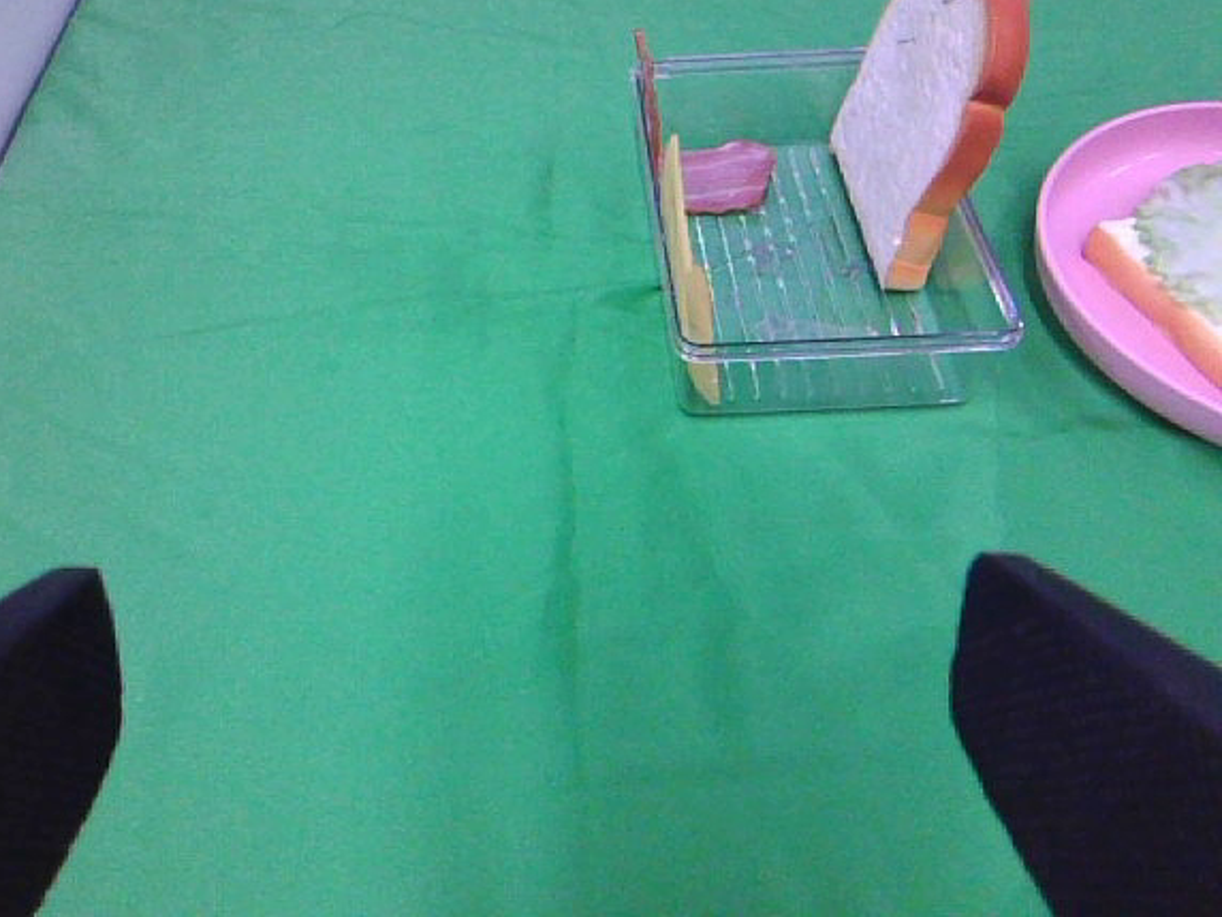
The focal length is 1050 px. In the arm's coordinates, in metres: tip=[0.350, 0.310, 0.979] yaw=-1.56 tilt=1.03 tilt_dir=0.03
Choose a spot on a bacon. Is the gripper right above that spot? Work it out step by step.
Bacon: pixel (731, 174)
Spot straight below the gripper: below the picture
Gap right in the picture ≈ 0.096 m
Gap up in the picture ≈ 0.345 m
Picture right, in the arm's axes = (cos(yaw), sin(yaw)) = (cos(-1.56), sin(-1.56)) = (0.011, -1.000)
Picture up, in the arm's axes = (-sin(yaw), cos(yaw)) = (1.000, 0.011)
Move = gap right · picture right + gap up · picture up = 0.096 · (0.011, -1.000) + 0.345 · (1.000, 0.011) = (0.346, -0.092) m
Target = tip + move = (0.350, 0.310) + (0.346, -0.092) = (0.696, 0.218) m
Distance to move = √(0.346² + (-0.092)²) = 0.358 m
Lined up (within 0.02 m)? 0.358 ≥ 0.02, so no
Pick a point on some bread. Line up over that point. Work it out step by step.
Bread: pixel (919, 116)
Spot straight below the gripper: below the picture
Gap right in the picture ≈ 0.160 m
Gap up in the picture ≈ 0.304 m
Picture right, in the arm's axes = (cos(yaw), sin(yaw)) = (cos(-1.56), sin(-1.56)) = (0.011, -1.000)
Picture up, in the arm's axes = (-sin(yaw), cos(yaw)) = (1.000, 0.011)
Move = gap right · picture right + gap up · picture up = 0.160 · (0.011, -1.000) + 0.304 · (1.000, 0.011) = (0.306, -0.157) m
Target = tip + move = (0.350, 0.310) + (0.306, -0.157) = (0.656, 0.153) m
Distance to move = √(0.306² + (-0.157)²) = 0.344 m
Lined up to begin with (within 0.02 m)? 0.344 ≥ 0.02, so no
